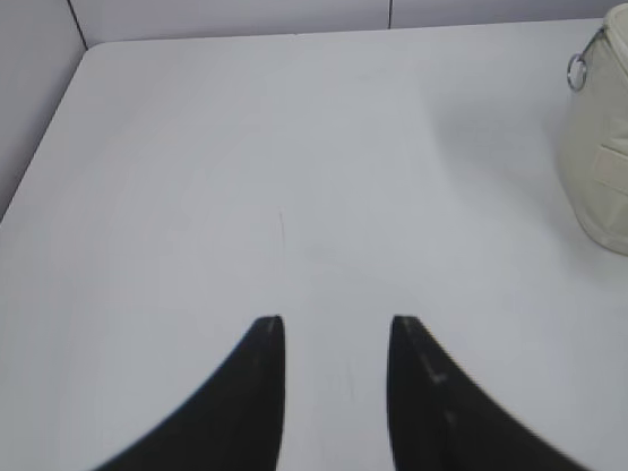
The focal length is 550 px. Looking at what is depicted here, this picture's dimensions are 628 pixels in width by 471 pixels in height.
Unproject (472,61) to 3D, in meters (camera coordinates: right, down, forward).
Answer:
(0.188, -0.206, 0.650)

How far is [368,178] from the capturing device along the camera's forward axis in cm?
52.3

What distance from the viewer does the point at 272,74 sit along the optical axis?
648 mm

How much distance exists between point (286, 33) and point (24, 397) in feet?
1.770

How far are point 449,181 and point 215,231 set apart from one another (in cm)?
21.9

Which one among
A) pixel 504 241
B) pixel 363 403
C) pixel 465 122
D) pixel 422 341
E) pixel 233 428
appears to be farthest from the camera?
pixel 465 122

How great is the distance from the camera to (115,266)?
1.526ft

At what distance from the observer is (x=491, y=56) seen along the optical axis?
0.656m

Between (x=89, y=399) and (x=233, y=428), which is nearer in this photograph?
(x=233, y=428)

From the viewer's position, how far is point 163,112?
607 millimetres

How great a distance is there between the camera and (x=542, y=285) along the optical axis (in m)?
0.434

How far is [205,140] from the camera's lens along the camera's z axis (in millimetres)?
570

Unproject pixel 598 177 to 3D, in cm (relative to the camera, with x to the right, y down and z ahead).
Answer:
(22.1, -4.5, 43.0)

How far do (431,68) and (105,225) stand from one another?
1.314ft

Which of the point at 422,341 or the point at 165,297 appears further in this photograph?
the point at 165,297

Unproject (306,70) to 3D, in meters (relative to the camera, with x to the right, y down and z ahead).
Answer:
(-0.009, -0.195, 0.651)

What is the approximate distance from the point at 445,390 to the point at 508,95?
577 mm

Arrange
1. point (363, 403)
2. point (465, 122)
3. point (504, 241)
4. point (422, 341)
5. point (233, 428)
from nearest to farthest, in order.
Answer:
point (233, 428), point (422, 341), point (363, 403), point (504, 241), point (465, 122)

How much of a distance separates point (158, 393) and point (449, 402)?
1.116 ft

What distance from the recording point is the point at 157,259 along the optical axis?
1.535ft

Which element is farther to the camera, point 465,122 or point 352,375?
point 465,122

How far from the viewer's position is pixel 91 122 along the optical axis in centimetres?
60.0

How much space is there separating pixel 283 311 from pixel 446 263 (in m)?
0.138
